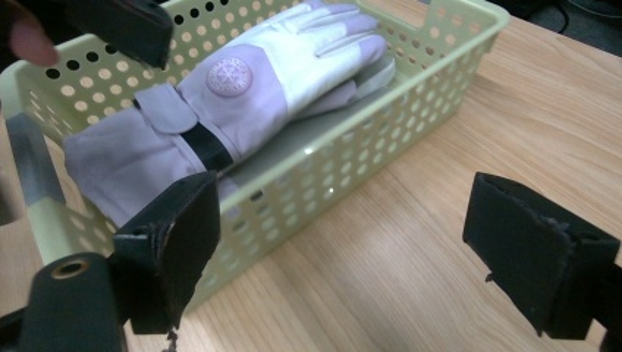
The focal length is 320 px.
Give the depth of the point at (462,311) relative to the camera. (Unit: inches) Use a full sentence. From the lens, the point at (462,311) is about 7.2 inches away.
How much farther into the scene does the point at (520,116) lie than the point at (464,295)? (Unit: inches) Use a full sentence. Taking the point at (464,295) as the reference, the point at (520,116) is farther away by 3.1 inches.
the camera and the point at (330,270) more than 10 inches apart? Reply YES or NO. NO
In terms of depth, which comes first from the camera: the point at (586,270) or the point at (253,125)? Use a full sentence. Checking the point at (586,270) against the point at (253,125), the one with less depth is the point at (586,270).
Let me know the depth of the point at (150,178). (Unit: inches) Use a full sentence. From the viewpoint of this photo, the point at (150,178) is 7.4 inches away.
